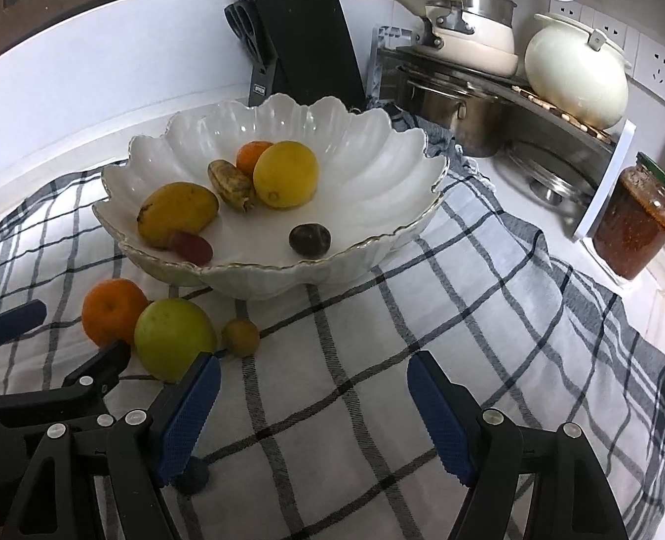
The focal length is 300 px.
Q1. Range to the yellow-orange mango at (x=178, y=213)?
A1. I'd estimate 8 inches.

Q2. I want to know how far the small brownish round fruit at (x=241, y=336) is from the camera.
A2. 6 inches from the camera.

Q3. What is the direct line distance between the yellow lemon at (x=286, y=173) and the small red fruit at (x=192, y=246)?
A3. Close to 4 inches.

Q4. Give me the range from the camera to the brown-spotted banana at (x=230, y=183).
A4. It's roughly 9 inches from the lens.

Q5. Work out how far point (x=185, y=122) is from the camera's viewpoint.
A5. 11 inches or so.

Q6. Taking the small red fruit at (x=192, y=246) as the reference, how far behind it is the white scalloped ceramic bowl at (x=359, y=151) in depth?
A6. Around 4 inches, I think.

